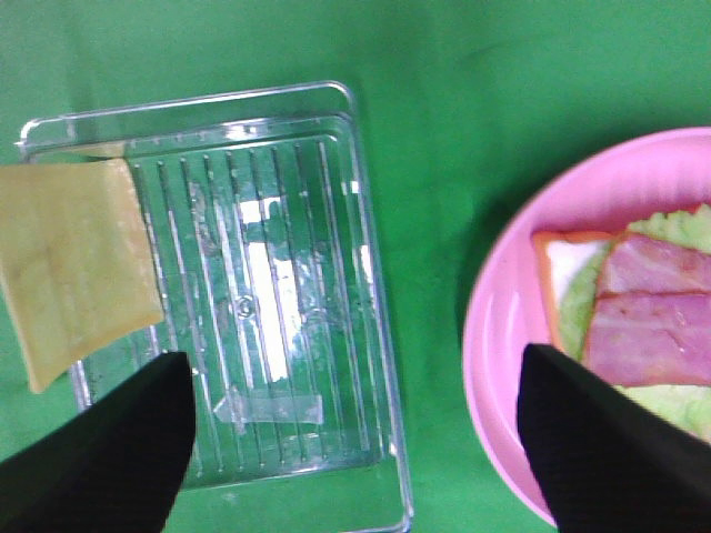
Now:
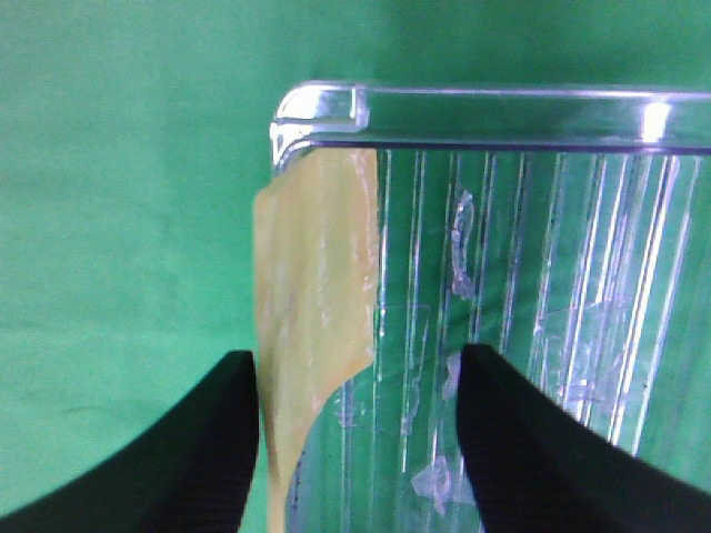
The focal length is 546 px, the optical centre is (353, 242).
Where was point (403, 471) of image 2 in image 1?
[208, 404]
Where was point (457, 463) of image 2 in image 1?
[244, 391]
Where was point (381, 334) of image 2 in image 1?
[164, 296]
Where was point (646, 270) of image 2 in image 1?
[331, 220]
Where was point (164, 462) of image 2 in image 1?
on the gripper
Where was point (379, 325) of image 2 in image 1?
[160, 290]
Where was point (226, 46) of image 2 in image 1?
[20, 117]
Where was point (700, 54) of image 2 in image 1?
[317, 77]
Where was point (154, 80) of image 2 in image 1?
out of view
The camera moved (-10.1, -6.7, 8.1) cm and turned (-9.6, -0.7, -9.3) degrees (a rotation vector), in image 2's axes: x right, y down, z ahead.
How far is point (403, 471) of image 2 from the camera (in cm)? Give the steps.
Same point in image 1: (208, 404)
Lens distortion: small
Corrected for the turn = (208, 404) rotated by (9.6, 0.7, 9.3) degrees = (203, 285)
Shift in x = 203 − 403 = -200 px
Pixels from centre = 203 − 353 = -150 px
Depth = (focal length × move right − pixels from centre × move ahead) / shift = (546 × (-10.1) − (-150) × 8.1) / (-200) = (-5514.6 − (-1215)) / (-200) = -4299.6 / (-200) = 21.5 cm
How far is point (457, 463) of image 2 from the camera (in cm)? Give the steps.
Same point in image 1: (244, 391)
Lens distortion: small
Corrected for the turn = (244, 391) rotated by (9.6, 0.7, 9.3) degrees = (239, 278)
Shift in x = 239 − 457 = -218 px
Pixels from centre = 239 − 353 = -114 px
Depth = (focal length × move right − pixels from centre × move ahead) / shift = (546 × (-10.1) − (-114) × 8.1) / (-218) = (-5514.6 − (-923.4)) / (-218) = -4591.2 / (-218) = 21.1 cm
